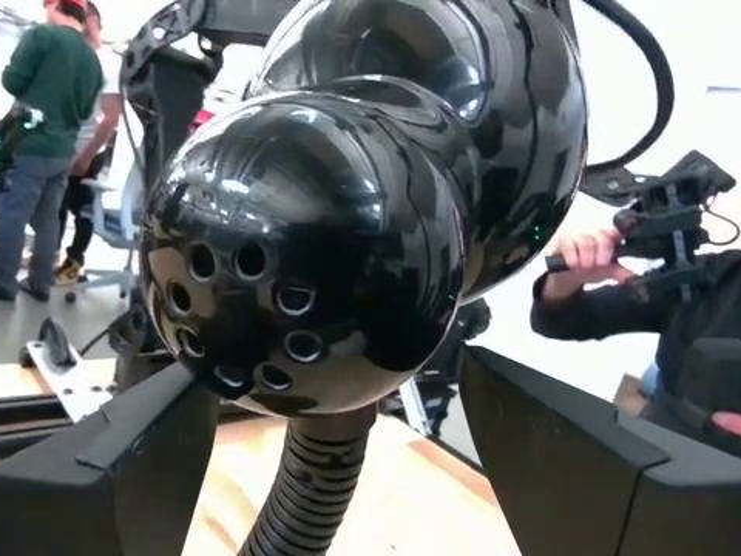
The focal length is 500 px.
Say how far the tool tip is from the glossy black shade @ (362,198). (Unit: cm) 5.1 cm
